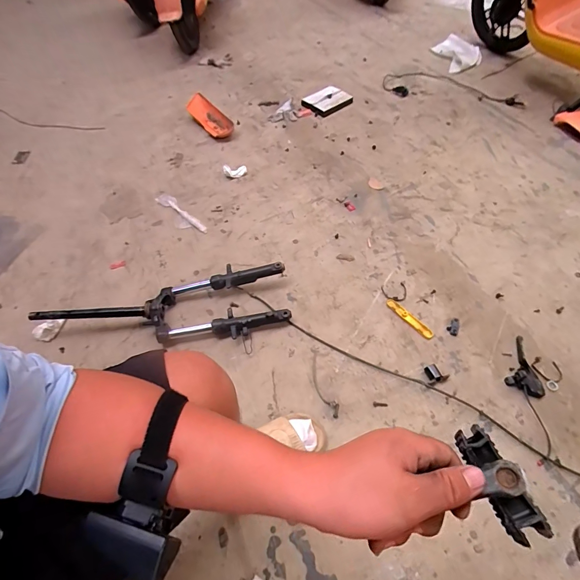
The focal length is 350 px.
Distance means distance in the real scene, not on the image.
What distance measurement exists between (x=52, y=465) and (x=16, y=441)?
0.043m

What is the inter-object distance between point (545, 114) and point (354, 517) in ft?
6.252

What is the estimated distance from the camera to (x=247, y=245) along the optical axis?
119.6cm

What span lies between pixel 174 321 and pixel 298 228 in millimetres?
516

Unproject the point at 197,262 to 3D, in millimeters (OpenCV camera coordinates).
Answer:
(-303, -90, 1142)

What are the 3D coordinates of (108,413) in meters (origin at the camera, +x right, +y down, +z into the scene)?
(-0.141, 0.096, 0.271)

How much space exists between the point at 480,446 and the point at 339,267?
839 millimetres

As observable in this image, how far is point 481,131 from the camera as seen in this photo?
1476 millimetres

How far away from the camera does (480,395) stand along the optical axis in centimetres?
84.9

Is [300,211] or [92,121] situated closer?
[300,211]

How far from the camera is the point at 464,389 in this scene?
85.7cm

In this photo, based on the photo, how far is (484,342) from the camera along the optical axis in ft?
3.069

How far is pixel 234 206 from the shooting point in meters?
1.278

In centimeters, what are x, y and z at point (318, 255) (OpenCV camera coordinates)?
(9.1, -11.2, 113.0)

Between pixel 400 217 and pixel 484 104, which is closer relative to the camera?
pixel 400 217

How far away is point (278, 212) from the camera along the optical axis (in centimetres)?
126.4

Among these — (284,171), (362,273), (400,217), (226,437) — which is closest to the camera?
(226,437)

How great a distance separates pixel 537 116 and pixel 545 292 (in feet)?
3.174

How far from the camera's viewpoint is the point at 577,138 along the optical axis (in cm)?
143.8

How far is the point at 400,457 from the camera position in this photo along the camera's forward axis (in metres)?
0.246

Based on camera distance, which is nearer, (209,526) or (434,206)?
(209,526)

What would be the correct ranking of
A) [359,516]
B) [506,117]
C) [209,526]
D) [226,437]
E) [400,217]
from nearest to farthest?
[359,516]
[226,437]
[209,526]
[400,217]
[506,117]

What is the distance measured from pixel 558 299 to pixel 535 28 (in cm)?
132.0
